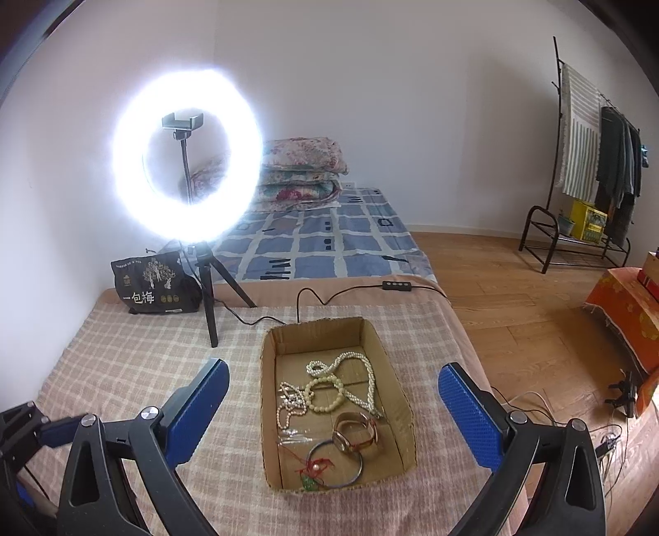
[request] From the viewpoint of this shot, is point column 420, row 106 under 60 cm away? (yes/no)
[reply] no
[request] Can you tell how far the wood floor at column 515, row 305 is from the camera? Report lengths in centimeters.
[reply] roughly 101.4 cm
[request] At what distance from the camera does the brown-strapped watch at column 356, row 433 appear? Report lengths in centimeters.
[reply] roughly 30.2 cm
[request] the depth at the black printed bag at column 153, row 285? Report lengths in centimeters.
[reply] roughly 49.0 cm
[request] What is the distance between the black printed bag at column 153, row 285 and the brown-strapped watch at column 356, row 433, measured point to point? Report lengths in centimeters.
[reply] roughly 53.1 cm
